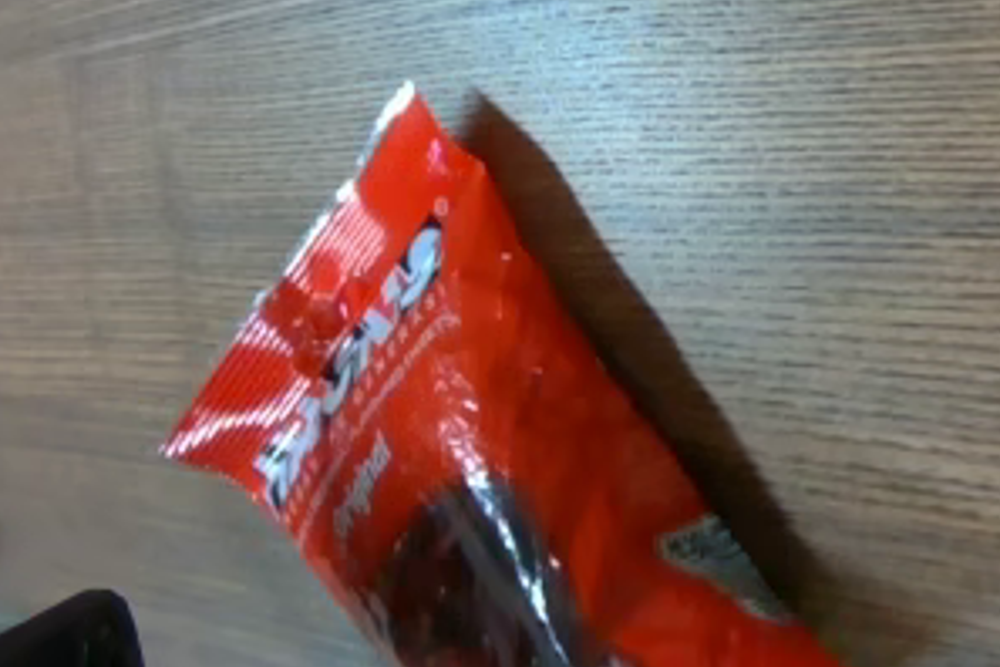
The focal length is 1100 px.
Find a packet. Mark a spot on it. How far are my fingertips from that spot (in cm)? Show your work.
Where the fingertips would meet: pixel (664, 648), depth ~ 9.5 cm
Packet: pixel (419, 419), depth ~ 21.5 cm
Ahead = object depth - fingertip depth = 21.5 - 9.5 = 12.0 cm
Right of the fingertips ~ -4.9 cm
Down from the fingertips ~ -0.1 cm
Distance = sqrt(ahead**2 + right**2 + down**2) = sqrt(12.0**2 + (-4.9)**2 + (-0.1)**2) = 13.0 cm
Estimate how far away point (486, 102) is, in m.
0.24
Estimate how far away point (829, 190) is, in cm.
20.3
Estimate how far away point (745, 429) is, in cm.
21.6
